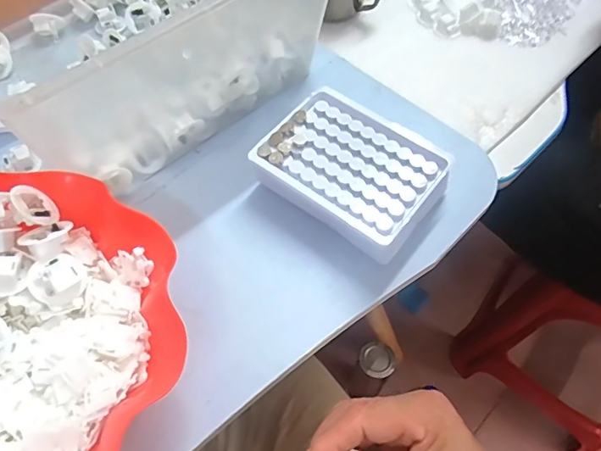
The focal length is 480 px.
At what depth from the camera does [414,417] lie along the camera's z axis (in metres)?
0.263

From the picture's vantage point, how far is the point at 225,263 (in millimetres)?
370

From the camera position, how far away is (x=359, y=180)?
363 millimetres

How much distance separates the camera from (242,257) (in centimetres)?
37.2

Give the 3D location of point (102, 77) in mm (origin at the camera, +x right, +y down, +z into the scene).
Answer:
(-180, -134, 438)

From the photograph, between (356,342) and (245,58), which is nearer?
(245,58)

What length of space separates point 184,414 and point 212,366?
3.5 centimetres

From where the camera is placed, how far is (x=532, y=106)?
52.2cm

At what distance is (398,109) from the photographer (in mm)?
455

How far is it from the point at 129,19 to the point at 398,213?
0.346m

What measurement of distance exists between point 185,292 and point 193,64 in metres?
0.205

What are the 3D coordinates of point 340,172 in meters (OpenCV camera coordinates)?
(0.030, -0.040, 0.367)

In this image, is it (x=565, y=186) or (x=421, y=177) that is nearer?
(x=421, y=177)

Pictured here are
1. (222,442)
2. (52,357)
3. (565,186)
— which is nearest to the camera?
(52,357)

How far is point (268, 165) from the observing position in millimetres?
367

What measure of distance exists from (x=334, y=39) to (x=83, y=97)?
0.310 m

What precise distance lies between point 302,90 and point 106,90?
18.0 cm

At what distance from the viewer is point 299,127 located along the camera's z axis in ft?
1.271

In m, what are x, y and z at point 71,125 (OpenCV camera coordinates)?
(-0.200, -0.087, 0.422)

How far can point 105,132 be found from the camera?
16.42 inches

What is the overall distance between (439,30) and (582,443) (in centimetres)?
78.5

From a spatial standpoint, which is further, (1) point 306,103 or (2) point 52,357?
(1) point 306,103

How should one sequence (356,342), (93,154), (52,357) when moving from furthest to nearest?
(356,342), (93,154), (52,357)
